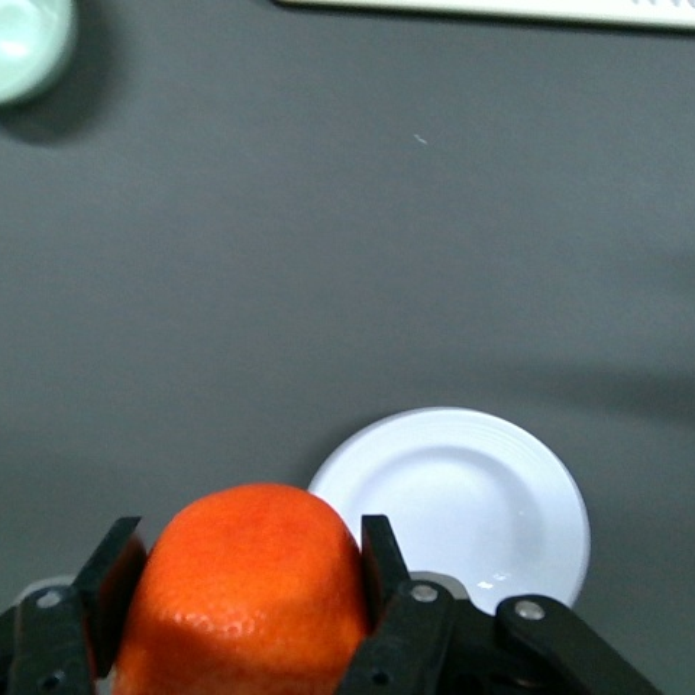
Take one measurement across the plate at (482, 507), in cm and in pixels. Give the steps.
Actual size ≈ 20.7 cm
Opposite edges: (354, 437), (587, 566)
Size in the image = √((587 − 354)² + (566 − 437)²) = 266 px
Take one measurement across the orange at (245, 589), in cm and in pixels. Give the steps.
Actual size ≈ 5.4 cm
Opposite edges: (136, 589), (362, 589)
Size in the image = 362 − 136 = 226 px
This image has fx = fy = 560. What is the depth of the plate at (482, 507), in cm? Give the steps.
Distance from the camera = focal length × actual size / size in the image = 560 × 20.7 / 266 = 43.6 cm
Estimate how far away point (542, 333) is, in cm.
44.1
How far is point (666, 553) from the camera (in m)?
0.458
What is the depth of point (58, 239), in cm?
44.7
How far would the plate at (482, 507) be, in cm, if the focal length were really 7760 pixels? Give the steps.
Distance from the camera = focal length × actual size / size in the image = 7760 × 20.7 / 266 = 603.9 cm
